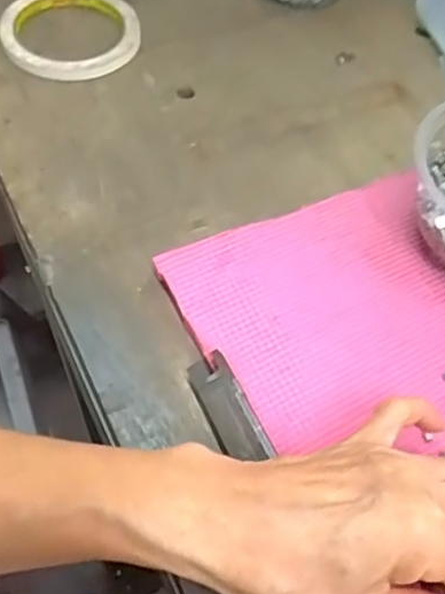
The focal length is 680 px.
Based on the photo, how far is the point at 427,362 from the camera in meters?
0.362

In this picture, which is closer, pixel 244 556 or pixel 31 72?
pixel 244 556

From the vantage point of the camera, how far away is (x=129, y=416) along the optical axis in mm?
353

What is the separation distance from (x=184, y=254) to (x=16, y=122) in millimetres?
166

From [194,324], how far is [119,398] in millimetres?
55

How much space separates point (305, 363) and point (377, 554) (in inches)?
5.39

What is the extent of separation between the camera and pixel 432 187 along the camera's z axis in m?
0.390

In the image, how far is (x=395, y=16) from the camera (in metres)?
0.552

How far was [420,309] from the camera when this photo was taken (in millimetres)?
384

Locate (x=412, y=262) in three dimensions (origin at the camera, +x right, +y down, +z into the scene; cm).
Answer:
(11.4, -2.1, 40.4)

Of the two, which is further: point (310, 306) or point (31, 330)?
point (31, 330)

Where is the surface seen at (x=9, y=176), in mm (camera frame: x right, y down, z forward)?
(-131, -74, 436)

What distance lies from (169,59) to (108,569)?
691 millimetres

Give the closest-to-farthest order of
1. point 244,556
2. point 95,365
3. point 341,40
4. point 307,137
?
point 244,556 → point 95,365 → point 307,137 → point 341,40

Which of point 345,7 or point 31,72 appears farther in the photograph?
point 345,7

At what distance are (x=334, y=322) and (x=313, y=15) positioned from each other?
298 millimetres

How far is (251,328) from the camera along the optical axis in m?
0.372

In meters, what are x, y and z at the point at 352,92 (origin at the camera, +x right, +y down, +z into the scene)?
(0.096, -0.149, 0.501)

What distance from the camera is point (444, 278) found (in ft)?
1.311

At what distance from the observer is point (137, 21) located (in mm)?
528

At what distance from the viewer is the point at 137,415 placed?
35.4 centimetres

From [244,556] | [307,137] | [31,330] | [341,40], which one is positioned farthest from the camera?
[31,330]

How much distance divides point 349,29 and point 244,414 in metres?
0.352
